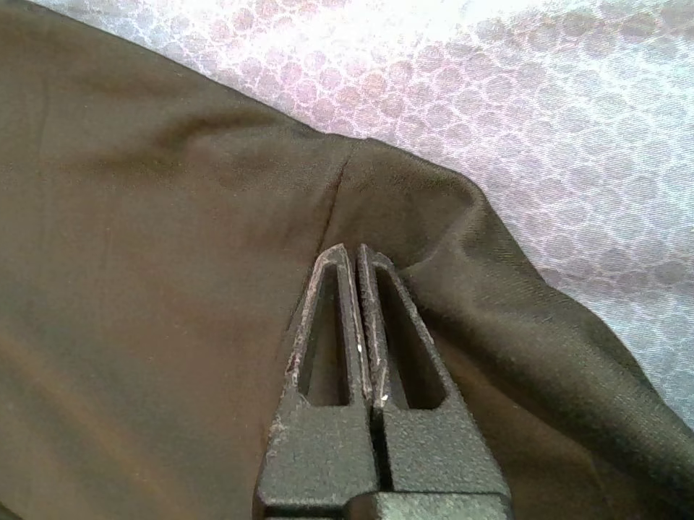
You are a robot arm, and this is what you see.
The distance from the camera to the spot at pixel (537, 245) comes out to 129 millimeters.
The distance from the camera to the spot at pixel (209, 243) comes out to 139 millimeters.
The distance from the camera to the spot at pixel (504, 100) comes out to 128 millimeters.
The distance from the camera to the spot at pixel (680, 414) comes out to 130 millimeters.
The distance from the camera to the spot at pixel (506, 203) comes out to 130 millimeters.
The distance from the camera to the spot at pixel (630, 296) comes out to 128 millimeters.
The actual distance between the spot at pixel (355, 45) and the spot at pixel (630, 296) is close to 102 millimeters.
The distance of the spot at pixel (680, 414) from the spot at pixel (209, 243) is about 140 millimeters.
